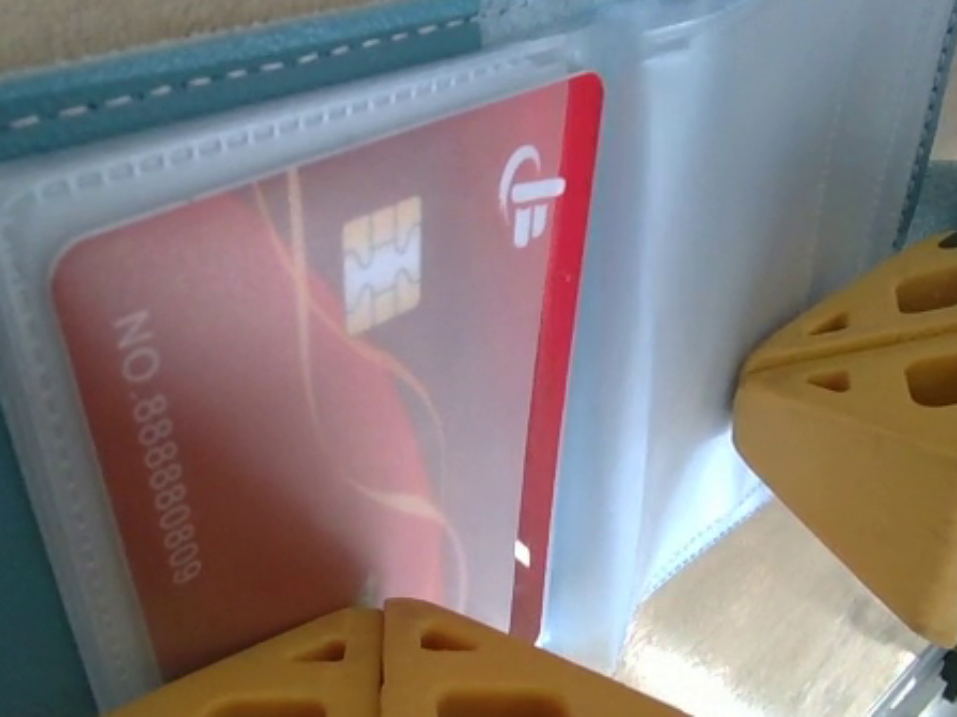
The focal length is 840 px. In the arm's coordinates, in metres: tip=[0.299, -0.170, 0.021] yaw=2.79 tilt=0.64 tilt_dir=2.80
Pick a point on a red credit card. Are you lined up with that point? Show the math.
Red credit card: at (319, 351)
Spot straight below the gripper: (366, 629)
Error right in the picture ≈ -0.007 m
Error up in the picture ≈ 0.038 m
Picture right, in the arm's axes = (cos(yaw), sin(yaw)) = (cos(2.79), sin(2.79)) = (-0.939, 0.344)
Picture up, in the arm's axes = (-sin(yaw), cos(yaw)) = (-0.344, -0.939)
Move = error right · picture right + error up · picture up = -0.007 · (-0.939, 0.344) + 0.038 · (-0.344, -0.939) = (-0.006, -0.038) m
New position = tip + move = (0.299, -0.170) + (-0.006, -0.038) = (0.293, -0.208) m
Distance to move = √((-0.006)² + (-0.038)²) = 0.038 m
Lined up (within 0.02 m)? 0.038 ≥ 0.02, so no
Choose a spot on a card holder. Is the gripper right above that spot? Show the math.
Card holder: at (731, 65)
Spot straight below the gripper: (366, 629)
Error right in the picture ≈ 0.052 m
Error up in the picture ≈ 0.058 m
Picture right, in the arm's axes = (cos(yaw), sin(yaw)) = (cos(2.79), sin(2.79)) = (-0.939, 0.344)
Picture up, in the arm's axes = (-sin(yaw), cos(yaw)) = (-0.344, -0.939)
Move = error right · picture right + error up · picture up = 0.052 · (-0.939, 0.344) + 0.058 · (-0.344, -0.939) = (-0.069, -0.037) m
New position = tip + move = (0.299, -0.170) + (-0.069, -0.037) = (0.230, -0.207) m
Distance to move = √((-0.069)² + (-0.037)²) = 0.078 m
Lined up (within 0.02 m)? 0.078 ≥ 0.02, so no
